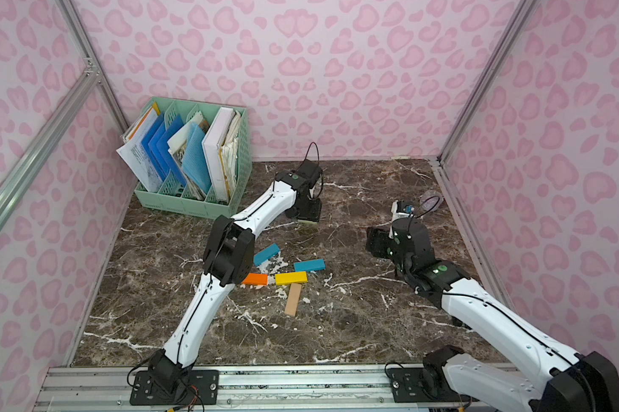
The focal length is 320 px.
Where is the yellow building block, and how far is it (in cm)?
(299, 277), 91.6 cm
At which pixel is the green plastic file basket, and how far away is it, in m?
(190, 157), 0.925 m
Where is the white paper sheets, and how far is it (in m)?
(130, 149), 0.938 m
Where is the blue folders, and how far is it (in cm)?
(156, 142), 98.1 cm
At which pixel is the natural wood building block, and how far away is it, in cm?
(292, 307), 87.0 cm
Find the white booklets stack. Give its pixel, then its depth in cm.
(220, 139), 93.8 cm
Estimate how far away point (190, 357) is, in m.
0.66
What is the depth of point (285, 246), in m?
1.00
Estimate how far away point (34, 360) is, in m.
0.73
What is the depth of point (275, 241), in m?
1.00
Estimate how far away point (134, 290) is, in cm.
91.1
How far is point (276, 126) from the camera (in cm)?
116.1
